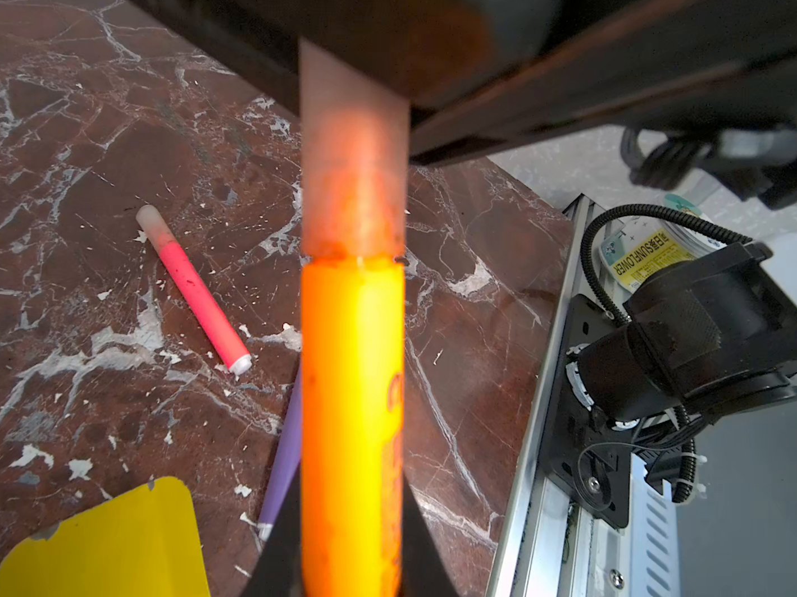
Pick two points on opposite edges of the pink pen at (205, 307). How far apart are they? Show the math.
True size ~ 13.6 cm
Opposite edges: (143, 206), (245, 371)
Apparent size = sqrt((245 - 143)**2 + (371 - 206)**2) = 194 px
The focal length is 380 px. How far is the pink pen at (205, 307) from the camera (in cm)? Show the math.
Depth = focal length * true size / apparent size = 380 * 13.6 / 194 = 26.6 cm
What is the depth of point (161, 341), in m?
0.24
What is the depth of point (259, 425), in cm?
23.2
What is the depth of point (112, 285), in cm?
24.8
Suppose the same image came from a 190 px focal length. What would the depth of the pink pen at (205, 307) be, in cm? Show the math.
Depth = focal length * true size / apparent size = 190 * 13.6 / 194 = 13.3 cm
